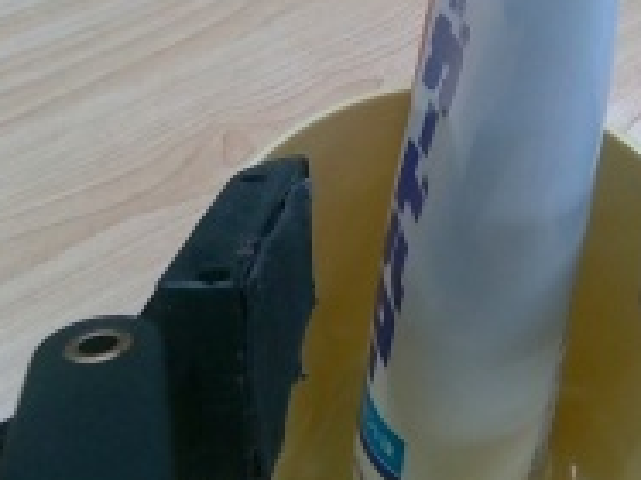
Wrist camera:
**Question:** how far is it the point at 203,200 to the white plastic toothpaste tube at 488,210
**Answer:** approx. 15.8 centimeters

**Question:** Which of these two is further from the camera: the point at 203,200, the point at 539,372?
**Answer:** the point at 203,200

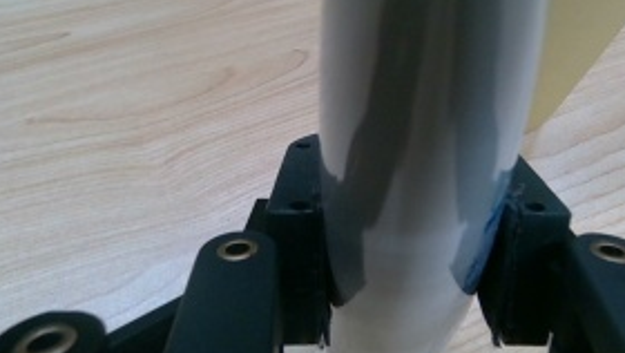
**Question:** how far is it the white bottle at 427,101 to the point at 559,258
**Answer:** approx. 3.9 centimeters

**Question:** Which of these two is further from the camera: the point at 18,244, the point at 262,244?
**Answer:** the point at 18,244

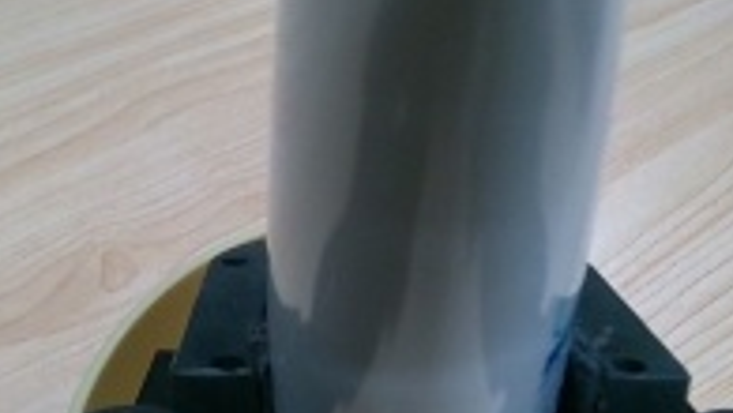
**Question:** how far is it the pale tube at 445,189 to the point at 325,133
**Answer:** approx. 1.0 centimeters

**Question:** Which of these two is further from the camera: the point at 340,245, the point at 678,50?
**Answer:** the point at 678,50

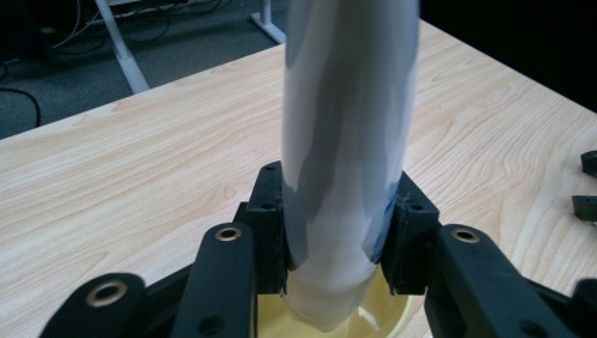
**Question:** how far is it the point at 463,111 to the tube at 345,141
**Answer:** approx. 35.9 centimeters

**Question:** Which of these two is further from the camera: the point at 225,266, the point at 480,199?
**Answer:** the point at 480,199

